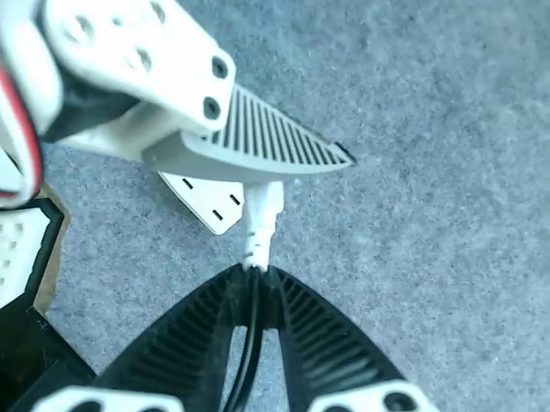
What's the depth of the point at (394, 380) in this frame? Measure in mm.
81 mm

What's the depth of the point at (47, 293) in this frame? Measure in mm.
219 mm

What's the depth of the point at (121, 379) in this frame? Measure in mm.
79 mm

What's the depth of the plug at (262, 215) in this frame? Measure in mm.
125 mm

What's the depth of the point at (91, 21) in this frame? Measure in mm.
63 mm

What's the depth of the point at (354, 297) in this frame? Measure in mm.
229 mm

